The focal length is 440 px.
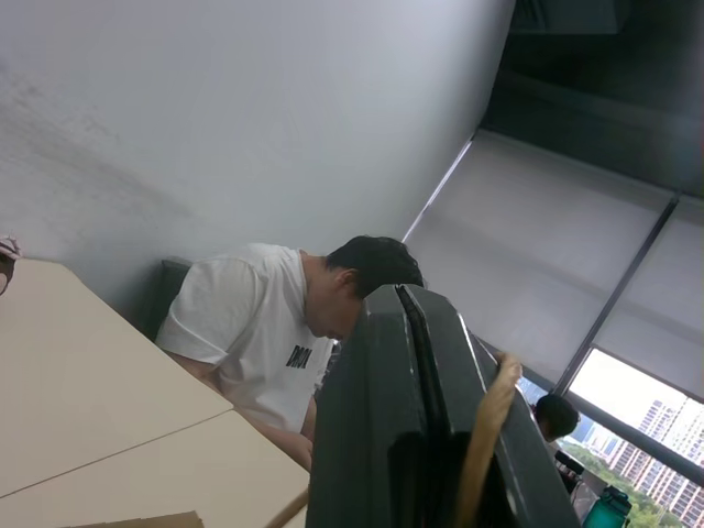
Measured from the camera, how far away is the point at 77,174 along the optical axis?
2.350ft

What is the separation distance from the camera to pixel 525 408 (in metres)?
0.06

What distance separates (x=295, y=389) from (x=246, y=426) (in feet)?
1.16

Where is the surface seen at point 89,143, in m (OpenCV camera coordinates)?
(-0.423, -0.203, 0.711)

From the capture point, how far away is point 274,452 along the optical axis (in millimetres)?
603

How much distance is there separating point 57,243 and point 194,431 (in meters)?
0.46

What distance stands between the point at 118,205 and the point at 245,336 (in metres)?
0.35

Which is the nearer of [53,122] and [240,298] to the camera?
[53,122]

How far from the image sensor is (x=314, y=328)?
95.7cm

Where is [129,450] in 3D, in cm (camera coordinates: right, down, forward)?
(-21.1, 18.0, 41.8)

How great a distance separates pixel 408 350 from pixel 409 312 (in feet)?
0.04

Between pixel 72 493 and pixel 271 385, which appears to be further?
pixel 271 385

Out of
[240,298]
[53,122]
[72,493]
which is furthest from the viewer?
[240,298]

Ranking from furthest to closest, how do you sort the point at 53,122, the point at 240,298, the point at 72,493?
the point at 240,298 > the point at 53,122 > the point at 72,493

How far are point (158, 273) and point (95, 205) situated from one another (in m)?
0.28

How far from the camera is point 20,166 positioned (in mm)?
631

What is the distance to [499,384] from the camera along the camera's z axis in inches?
2.50

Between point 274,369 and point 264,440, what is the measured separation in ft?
0.99

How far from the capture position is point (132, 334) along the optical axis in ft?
2.24

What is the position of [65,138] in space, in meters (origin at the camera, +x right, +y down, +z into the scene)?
(-0.435, -0.199, 0.668)

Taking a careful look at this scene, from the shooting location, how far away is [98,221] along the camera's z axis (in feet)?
2.64

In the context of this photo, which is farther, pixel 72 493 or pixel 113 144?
pixel 113 144

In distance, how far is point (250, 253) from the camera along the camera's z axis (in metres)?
0.91
